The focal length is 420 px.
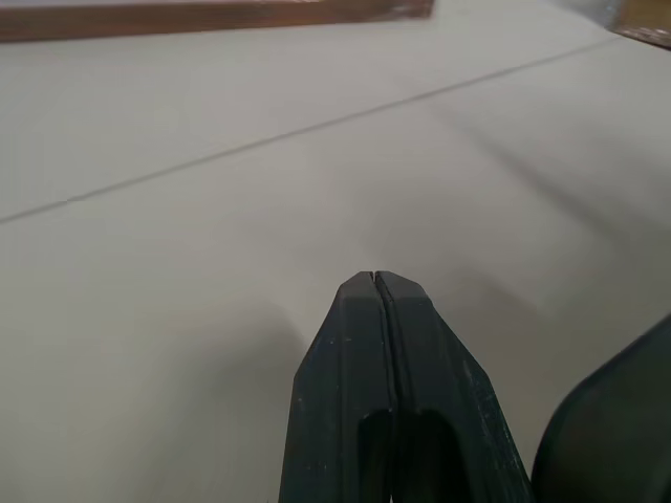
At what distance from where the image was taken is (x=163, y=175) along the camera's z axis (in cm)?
15.3

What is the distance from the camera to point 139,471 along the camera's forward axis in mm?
87

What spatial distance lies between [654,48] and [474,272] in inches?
13.92

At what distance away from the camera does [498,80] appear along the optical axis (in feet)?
0.827

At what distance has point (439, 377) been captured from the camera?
2.41 inches

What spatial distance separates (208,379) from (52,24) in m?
0.210

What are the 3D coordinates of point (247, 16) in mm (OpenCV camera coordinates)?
(-51, -144, 246)

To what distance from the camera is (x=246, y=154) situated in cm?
16.7

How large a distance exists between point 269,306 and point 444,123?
14.0cm

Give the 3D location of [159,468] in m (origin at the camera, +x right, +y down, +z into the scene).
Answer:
(-0.037, 0.045, 0.087)

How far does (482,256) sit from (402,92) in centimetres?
11.7

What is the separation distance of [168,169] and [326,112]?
0.080 metres

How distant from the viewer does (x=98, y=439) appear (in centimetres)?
9.0

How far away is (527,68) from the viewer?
27.2 cm

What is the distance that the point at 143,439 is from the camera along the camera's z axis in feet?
0.297

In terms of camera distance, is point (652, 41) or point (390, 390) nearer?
point (390, 390)

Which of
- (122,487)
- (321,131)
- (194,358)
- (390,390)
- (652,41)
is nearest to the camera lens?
(390,390)

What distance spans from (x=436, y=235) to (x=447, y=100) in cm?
10.9

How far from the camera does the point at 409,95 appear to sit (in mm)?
220

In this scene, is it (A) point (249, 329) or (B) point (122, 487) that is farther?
(A) point (249, 329)

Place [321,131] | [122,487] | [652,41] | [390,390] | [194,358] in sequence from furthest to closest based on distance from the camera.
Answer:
[652,41] > [321,131] > [194,358] > [122,487] > [390,390]

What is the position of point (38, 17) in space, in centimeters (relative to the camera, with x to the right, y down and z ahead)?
(-14.5, -11.7, 20.1)

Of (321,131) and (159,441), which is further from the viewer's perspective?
(321,131)
